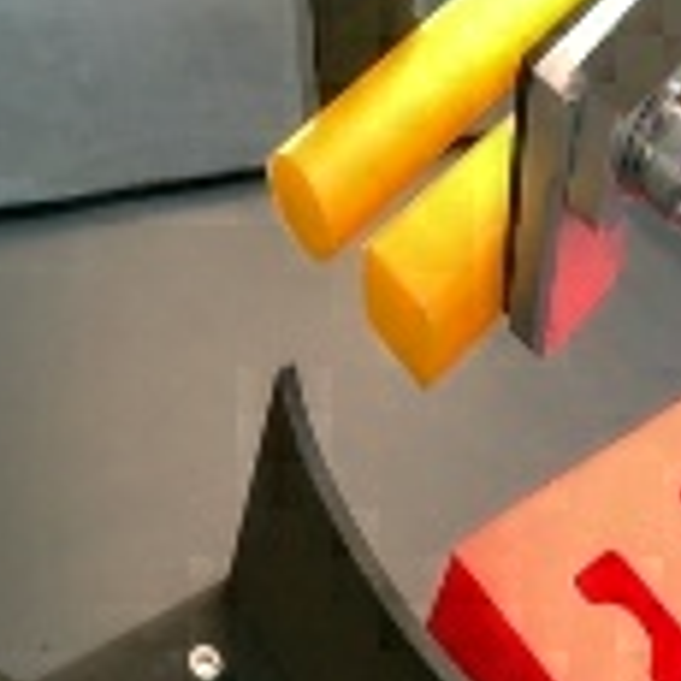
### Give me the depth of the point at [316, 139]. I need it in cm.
13.8cm

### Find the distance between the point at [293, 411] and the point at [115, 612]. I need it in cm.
8.0cm

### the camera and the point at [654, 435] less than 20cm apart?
no

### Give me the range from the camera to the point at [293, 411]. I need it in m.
0.272m

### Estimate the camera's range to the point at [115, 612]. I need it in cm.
29.7cm

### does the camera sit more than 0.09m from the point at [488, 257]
yes

